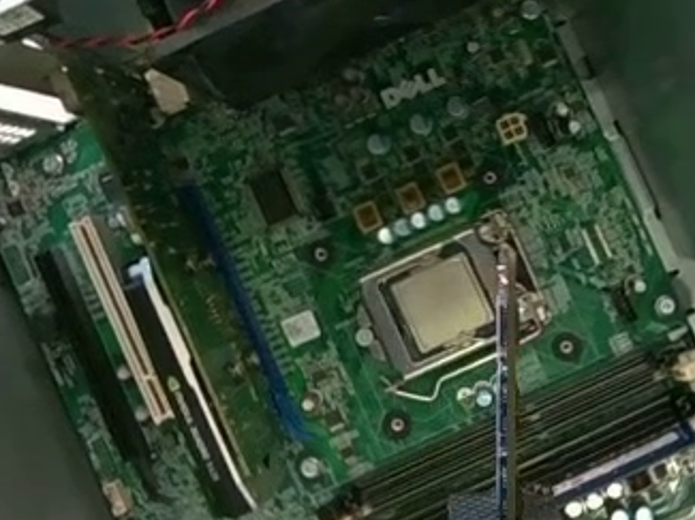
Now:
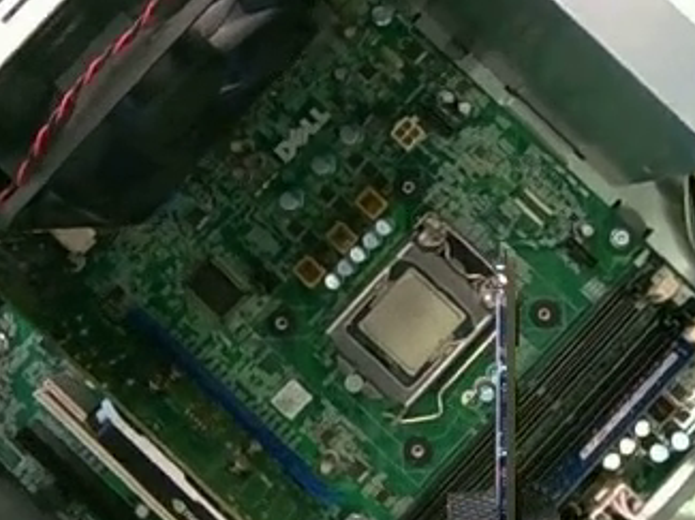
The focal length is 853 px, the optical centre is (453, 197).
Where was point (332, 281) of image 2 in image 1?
[385, 235]
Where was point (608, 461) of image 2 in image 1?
[570, 507]
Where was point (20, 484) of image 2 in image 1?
[19, 302]
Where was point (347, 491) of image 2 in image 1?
[317, 434]
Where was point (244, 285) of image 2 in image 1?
[301, 206]
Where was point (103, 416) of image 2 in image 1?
[136, 272]
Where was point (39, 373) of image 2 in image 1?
[79, 207]
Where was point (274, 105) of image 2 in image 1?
[397, 51]
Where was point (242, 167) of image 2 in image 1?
[346, 96]
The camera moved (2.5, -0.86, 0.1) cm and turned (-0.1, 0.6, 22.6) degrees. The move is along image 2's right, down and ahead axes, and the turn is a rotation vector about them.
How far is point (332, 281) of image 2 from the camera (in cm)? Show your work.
In image 1: (385, 235)
Lens distortion: small
Corrected for the turn = (385, 235) rotated by (0.1, -0.6, -22.6) degrees = (396, 259)
Parallax in x = 396 − 332 = 64 px
Pixels from centre = 396 − 453 = -57 px
Depth = (focal length × move right − pixels from centre × move ahead) ÷ parallax = (853 × 2.5 − (-57) × 0.1) ÷ 64 = (2132.5 − (-5.7)) ÷ 64 = 2138.2 ÷ 64 = 33.4 cm
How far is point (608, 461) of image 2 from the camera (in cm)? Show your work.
In image 1: (570, 507)
Lens distortion: small
Corrected for the turn = (570, 507) rotated by (0.1, -0.6, -22.6) degrees = (671, 438)
Parallax in x = 671 − 608 = 63 px
Pixels from centre = 671 − 453 = 218 px
Depth = (focal length × move right − pixels from centre × move ahead) ÷ parallax = (853 × 2.5 − 218 × 0.1) ÷ 63 = (2132.5 − 21.8) ÷ 63 = 2110.7 ÷ 63 = 33.5 cm
